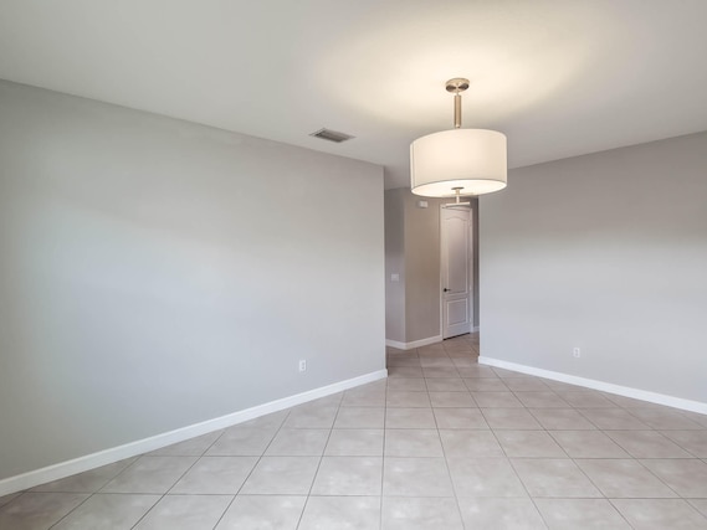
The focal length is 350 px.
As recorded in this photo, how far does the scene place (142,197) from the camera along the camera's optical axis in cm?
272

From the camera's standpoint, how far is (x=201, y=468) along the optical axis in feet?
8.25

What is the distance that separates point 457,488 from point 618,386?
2.56 metres

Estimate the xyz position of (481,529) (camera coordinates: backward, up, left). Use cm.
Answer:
(-184, -140, -68)

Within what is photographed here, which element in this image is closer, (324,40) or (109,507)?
(324,40)

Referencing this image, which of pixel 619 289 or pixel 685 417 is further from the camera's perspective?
pixel 619 289

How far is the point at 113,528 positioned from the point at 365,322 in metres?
2.71

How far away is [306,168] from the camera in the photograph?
360 centimetres

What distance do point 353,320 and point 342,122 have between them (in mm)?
2135

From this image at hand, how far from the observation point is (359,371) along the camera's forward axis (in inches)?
161

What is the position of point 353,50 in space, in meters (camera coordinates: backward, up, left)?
(-1.88, 1.14, 0.00)

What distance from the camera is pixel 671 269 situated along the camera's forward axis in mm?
3220

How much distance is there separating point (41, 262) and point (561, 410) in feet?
14.1

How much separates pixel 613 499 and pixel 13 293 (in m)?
3.85

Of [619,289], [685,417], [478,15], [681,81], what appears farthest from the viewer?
[619,289]

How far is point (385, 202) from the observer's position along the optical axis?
576cm

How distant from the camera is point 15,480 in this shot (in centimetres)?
230

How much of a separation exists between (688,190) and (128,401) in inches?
199

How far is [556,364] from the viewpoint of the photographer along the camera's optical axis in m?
4.06

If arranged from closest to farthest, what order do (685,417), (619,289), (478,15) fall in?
(478,15), (685,417), (619,289)

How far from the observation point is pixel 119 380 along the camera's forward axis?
2638 mm

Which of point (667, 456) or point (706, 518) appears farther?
point (667, 456)

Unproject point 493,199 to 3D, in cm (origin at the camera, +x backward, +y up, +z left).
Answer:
(-455, 86, -185)
